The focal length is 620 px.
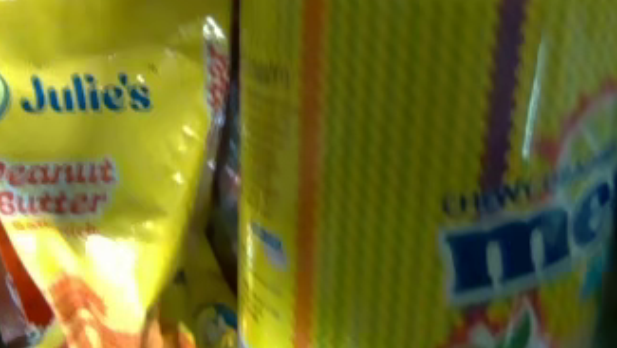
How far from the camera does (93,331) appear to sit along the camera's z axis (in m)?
0.129

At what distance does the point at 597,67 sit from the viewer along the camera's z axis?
71 mm

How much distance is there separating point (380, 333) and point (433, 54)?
0.119 feet

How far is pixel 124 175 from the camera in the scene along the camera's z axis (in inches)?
4.38

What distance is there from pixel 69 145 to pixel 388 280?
6.3cm

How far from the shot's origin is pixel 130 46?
10.3 centimetres

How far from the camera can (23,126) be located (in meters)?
0.108

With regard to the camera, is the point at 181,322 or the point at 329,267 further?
the point at 181,322

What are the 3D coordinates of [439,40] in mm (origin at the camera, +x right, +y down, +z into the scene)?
(15, -15, 68)

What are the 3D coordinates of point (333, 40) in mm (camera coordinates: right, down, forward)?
(3, -16, 71)

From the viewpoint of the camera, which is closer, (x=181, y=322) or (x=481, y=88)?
(x=481, y=88)

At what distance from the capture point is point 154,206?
0.372 ft

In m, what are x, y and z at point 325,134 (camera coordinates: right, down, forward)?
(0.002, -0.005, 0.076)

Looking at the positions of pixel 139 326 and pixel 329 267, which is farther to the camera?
pixel 139 326

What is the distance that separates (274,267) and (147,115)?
1.55 inches

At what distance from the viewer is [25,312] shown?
13.4cm

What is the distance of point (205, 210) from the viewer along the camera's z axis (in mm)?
118

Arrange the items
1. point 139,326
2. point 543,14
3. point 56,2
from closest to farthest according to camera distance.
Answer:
1. point 543,14
2. point 56,2
3. point 139,326

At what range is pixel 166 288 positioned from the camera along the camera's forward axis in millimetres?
124

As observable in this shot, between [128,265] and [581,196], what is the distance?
0.080 metres

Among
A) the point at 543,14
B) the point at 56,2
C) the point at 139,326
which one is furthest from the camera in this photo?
the point at 139,326

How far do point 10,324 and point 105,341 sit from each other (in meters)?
0.023
